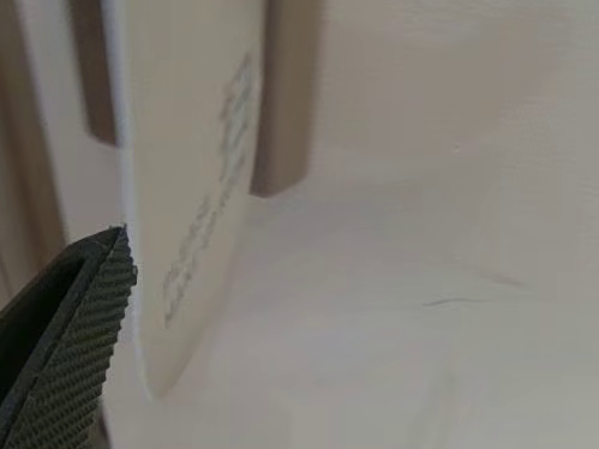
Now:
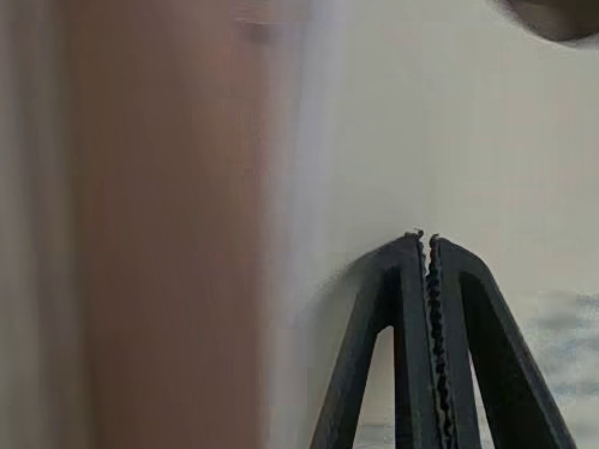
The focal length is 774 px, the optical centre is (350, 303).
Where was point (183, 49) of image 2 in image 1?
out of view
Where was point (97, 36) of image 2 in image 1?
out of view
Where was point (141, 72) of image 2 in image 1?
out of view
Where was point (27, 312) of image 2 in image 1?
out of view
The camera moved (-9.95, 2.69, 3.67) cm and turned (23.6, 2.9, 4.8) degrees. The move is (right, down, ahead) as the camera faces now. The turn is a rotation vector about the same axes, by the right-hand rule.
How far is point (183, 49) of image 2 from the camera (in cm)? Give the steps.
In image 1: out of view, so can't triangulate
Depth ≈ 51.9 cm
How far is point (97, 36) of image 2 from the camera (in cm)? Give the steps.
In image 1: out of view, so can't triangulate
Depth ≈ 55.1 cm
